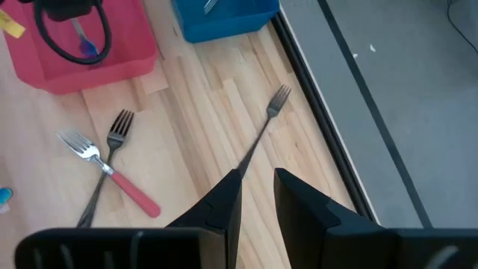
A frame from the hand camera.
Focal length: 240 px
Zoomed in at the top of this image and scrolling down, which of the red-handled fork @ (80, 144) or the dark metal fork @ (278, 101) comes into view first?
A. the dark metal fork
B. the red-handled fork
A
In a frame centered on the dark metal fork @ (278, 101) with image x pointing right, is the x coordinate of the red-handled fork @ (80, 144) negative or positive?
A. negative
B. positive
A
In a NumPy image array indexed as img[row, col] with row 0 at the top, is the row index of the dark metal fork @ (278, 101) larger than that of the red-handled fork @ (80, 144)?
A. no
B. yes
A
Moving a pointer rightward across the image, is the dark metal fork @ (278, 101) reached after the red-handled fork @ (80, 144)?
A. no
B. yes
B
